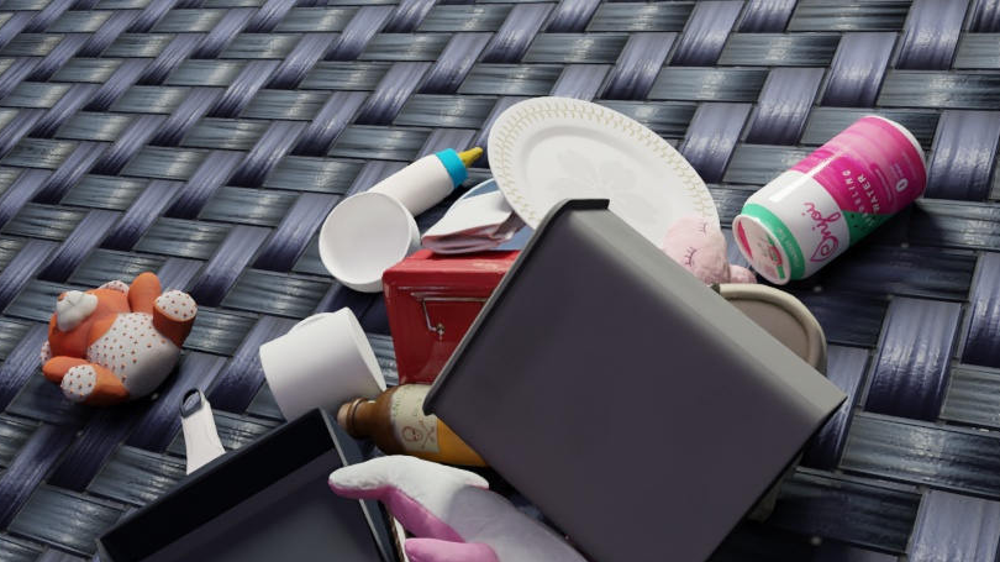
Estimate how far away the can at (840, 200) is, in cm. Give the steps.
Opposite edges: (746, 260), (915, 139)
True size ≈ 18.7 cm
Size in pixels = √((915 − 746)² + (260 − 139)²) = 208 px
Focal length ≈ 1130 px
Distance = focal length × true size ÷ size in pixels = 1130 × 18.7 ÷ 208 = 101.6 cm
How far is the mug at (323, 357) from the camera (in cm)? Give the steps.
Opposite edges: (268, 387), (372, 348)
True size ≈ 10.6 cm
Size in pixels = √((372 − 268)² + (387 − 348)²) = 111 px
Distance = focal length × true size ÷ size in pixels = 1130 × 10.6 ÷ 111 = 107.9 cm
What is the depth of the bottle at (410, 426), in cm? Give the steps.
Opposite edges: (342, 428), (475, 452)
True size ≈ 11.9 cm
Size in pixels = √((475 − 342)² + (452 − 428)²) = 135 px
Distance = focal length × true size ÷ size in pixels = 1130 × 11.9 ÷ 135 = 99.6 cm
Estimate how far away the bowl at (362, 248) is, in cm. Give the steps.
Opposite edges: (398, 200), (334, 278)
True size ≈ 10.5 cm
Size in pixels = √((398 − 334)² + (278 − 200)²) = 101 px
Distance = focal length × true size ÷ size in pixels = 1130 × 10.5 ÷ 101 = 117.5 cm
